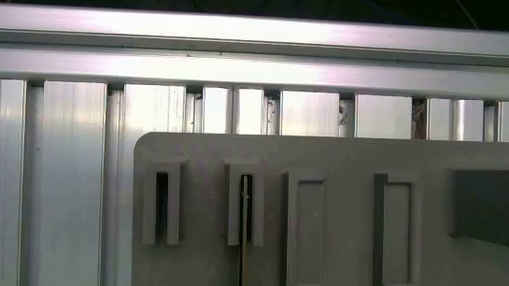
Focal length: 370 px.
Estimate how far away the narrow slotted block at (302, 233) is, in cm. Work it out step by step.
Physical size ≈ 1.7 cm
Edge pixels: (287, 233), (322, 233)
Size in pixels = 322 - 287 = 35 px
Distance from the camera = focal length * physical size / size in pixels = 370 * 1.7 / 35 = 18.0 cm
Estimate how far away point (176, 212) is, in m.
0.159
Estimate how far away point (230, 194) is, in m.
0.163
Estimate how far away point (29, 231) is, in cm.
18.4
